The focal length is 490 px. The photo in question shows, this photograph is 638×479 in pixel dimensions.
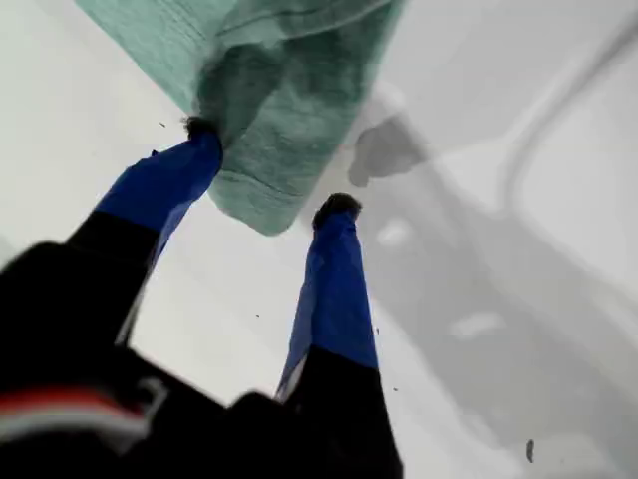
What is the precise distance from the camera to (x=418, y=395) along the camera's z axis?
18.6 cm

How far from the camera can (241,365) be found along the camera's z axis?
23.5cm

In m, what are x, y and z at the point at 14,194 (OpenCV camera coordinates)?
(-0.146, -0.022, 0.239)

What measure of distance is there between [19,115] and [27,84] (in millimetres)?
18

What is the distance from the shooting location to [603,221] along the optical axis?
0.403 feet

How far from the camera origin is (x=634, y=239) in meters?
0.122

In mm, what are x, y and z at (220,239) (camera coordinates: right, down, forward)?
(-37, 0, 192)

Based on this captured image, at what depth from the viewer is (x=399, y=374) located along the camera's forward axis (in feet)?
0.606

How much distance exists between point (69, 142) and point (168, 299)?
0.080 metres

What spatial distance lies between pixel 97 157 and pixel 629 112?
178 millimetres

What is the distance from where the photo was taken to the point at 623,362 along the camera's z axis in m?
0.141

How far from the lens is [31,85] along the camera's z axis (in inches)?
7.44

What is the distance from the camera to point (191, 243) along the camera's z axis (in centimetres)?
20.0

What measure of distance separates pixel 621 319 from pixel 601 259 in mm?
20

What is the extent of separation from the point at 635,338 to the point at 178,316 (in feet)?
0.598

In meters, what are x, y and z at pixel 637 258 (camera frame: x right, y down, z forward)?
(0.081, 0.005, 0.124)

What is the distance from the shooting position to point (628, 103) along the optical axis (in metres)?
0.107
